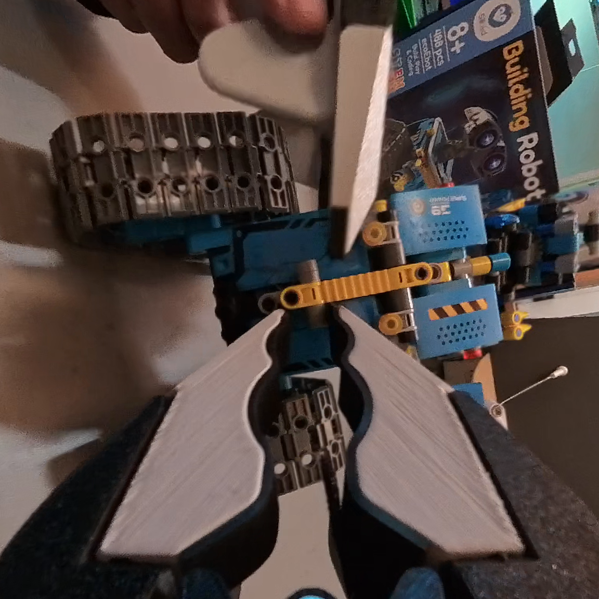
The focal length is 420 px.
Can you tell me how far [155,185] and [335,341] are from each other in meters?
0.09

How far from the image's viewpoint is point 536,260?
0.18 metres

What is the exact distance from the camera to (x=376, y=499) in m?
0.07

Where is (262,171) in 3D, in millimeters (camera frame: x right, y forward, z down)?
(-14, 173, -48)

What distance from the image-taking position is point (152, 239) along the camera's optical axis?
17.4 centimetres

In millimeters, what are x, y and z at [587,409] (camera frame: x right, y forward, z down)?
(292, 399, 114)

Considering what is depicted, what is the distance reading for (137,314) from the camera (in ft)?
0.67

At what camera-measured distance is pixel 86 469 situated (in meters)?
0.07

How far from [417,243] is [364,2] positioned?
73 mm

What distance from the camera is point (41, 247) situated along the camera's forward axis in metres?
0.17

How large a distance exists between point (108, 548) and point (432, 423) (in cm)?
6.2

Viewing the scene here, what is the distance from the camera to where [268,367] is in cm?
10.2

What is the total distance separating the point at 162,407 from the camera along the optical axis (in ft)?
0.29

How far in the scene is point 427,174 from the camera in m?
0.49

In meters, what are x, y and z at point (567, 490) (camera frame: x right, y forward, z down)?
(0.046, 0.067, 0.033)
